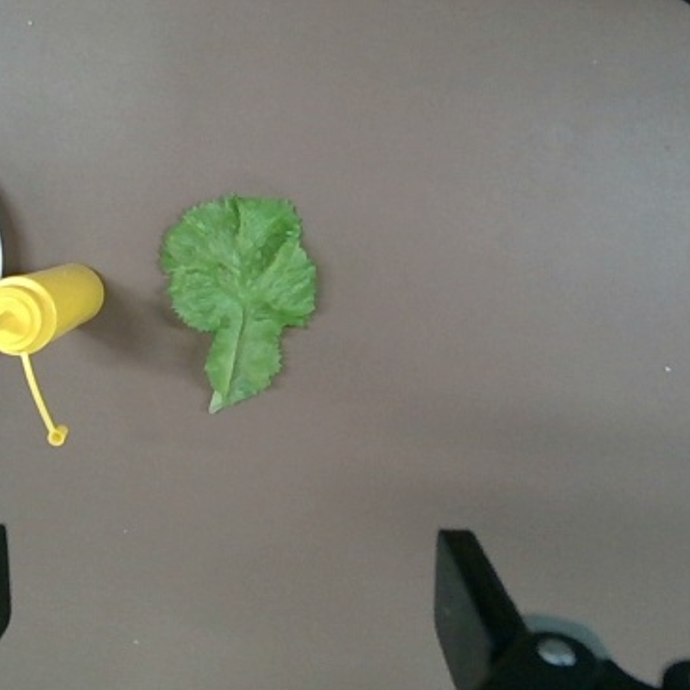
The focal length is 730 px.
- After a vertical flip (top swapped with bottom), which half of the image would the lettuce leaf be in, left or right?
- left
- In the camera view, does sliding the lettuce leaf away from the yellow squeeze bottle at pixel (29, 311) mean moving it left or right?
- right
